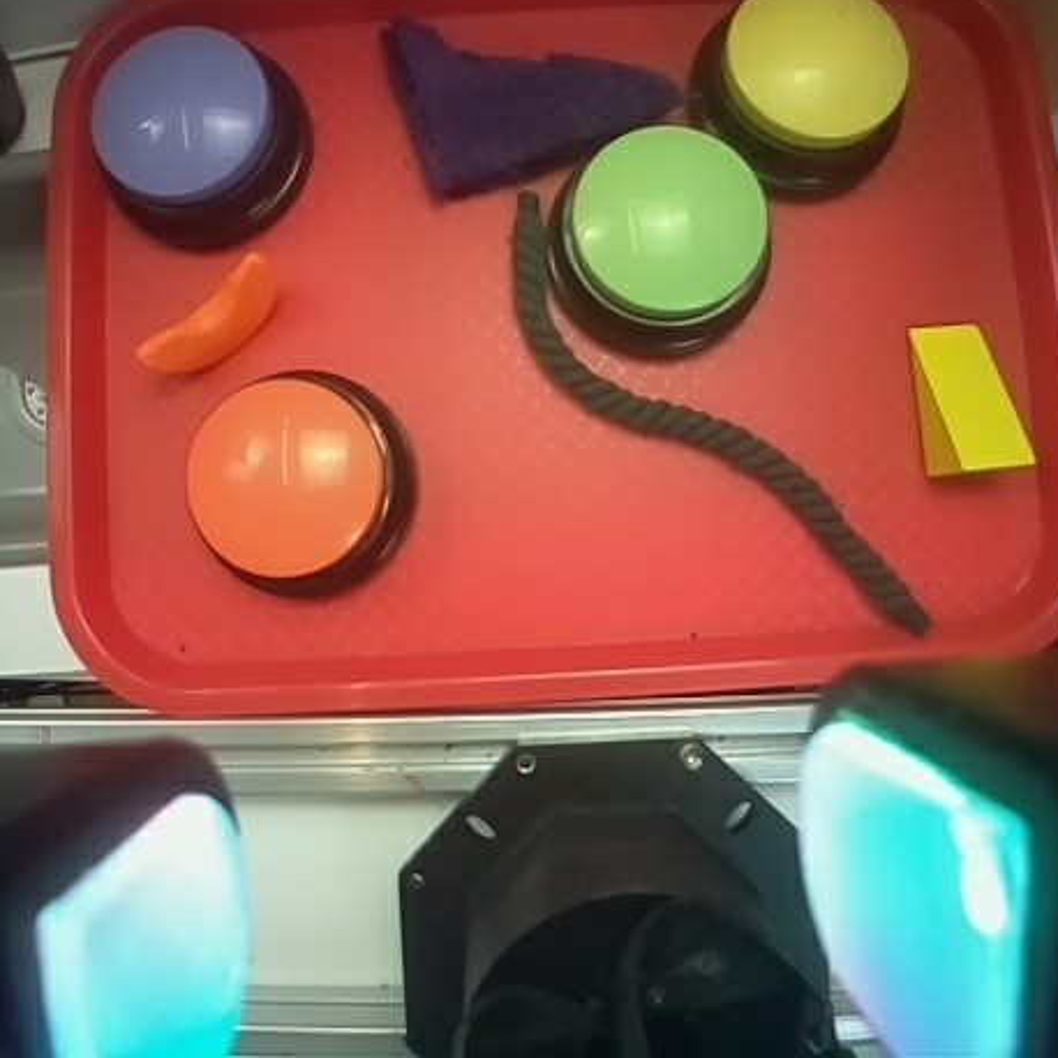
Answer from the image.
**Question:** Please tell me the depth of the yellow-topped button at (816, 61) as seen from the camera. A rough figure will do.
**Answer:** Depth: 28 centimeters.

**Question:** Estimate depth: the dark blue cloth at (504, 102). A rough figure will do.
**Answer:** 31 centimeters from the camera.

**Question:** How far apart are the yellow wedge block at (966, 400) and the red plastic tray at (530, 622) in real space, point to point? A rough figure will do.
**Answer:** Somewhere around 19 centimeters.

